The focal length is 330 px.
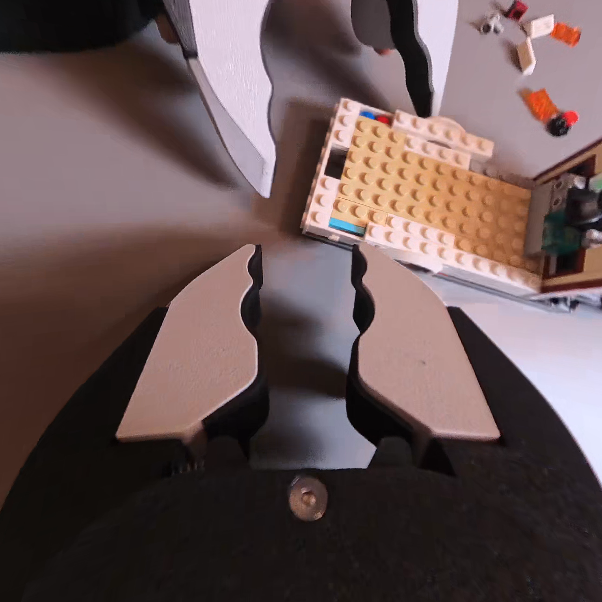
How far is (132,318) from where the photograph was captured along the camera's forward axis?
0.147 meters

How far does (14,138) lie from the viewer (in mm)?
148

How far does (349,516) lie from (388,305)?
0.182 feet

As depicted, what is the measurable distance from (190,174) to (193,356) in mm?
108

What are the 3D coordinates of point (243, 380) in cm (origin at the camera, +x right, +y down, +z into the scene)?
(-1.2, 1.7, 7.4)

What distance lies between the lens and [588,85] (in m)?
0.176

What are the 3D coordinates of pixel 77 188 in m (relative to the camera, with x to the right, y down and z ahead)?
(-0.103, -0.053, 0.149)

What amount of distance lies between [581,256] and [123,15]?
23.0 cm

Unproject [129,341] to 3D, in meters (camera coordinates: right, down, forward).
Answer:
(-0.043, 0.009, 0.084)

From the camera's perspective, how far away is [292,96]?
0.526 feet

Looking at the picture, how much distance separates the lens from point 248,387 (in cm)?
7.3

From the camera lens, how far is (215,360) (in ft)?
0.260

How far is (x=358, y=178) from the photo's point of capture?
14.0 cm

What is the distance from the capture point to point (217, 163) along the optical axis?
15.5 centimetres

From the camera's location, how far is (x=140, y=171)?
15.2 centimetres
